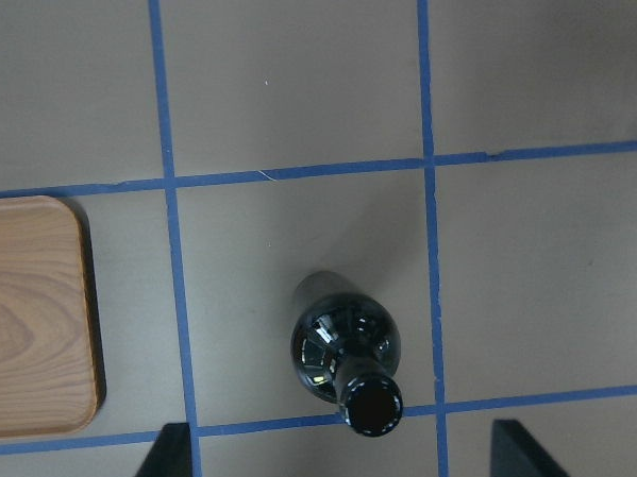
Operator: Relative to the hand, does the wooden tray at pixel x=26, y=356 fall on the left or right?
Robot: It's left for the wooden tray at pixel x=26, y=356.
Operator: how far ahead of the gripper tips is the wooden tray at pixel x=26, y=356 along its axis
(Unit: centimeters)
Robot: Estimated 29.7 cm.
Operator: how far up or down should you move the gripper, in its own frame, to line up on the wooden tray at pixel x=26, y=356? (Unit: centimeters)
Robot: Go 7.1 cm down.
